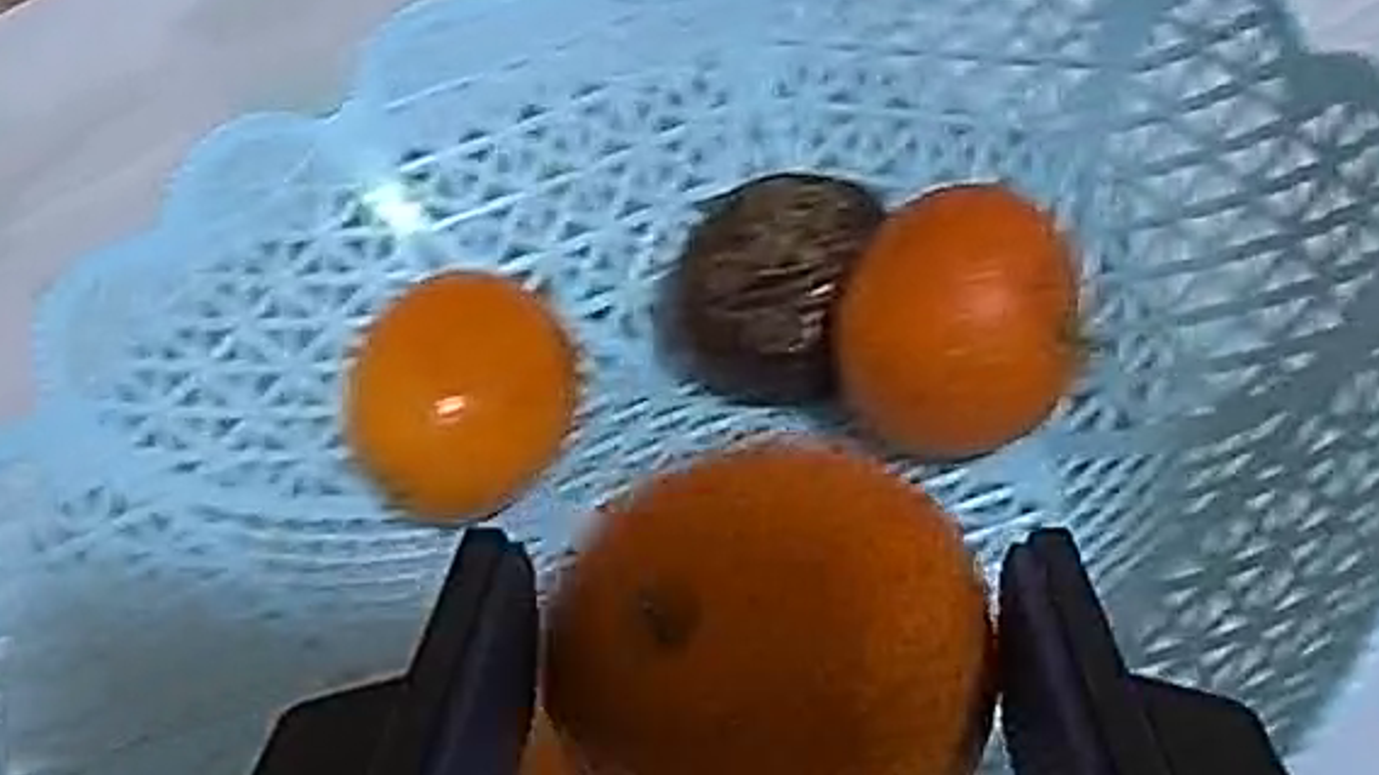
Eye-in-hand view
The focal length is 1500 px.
### What's the depth of the light blue lattice basket near (168,555) in this frame? Tell me briefly.
Around 22.2 cm.

### Hey, how wide's the orange near (467,377)? Tell me briefly.
3.9 cm

